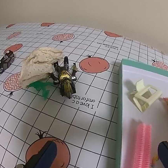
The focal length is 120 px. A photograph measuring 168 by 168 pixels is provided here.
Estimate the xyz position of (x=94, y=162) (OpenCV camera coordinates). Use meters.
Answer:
(0.011, 0.107, 0.139)

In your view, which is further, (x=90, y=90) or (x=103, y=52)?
(x=103, y=52)

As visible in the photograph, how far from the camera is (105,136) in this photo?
165mm

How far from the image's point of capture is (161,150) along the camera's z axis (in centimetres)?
7.6

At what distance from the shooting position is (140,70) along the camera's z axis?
0.842 ft

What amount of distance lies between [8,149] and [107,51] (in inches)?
12.73

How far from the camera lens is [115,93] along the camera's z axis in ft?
0.73

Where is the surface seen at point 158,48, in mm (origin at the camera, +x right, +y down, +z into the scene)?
(299, -167, 414)

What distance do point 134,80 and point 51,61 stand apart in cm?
18.0

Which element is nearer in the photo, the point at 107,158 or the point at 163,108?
the point at 107,158

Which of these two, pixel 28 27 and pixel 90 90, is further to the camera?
pixel 28 27

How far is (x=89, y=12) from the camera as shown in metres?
0.44

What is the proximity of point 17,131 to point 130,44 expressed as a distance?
1.302 ft

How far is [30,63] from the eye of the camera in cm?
22.0

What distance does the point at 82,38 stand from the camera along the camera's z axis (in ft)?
1.24

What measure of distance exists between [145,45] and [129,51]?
0.10 metres

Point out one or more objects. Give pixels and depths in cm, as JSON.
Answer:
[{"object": "tablecloth", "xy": [76, 127], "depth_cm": 17.6}]

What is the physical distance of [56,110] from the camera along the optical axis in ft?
0.64
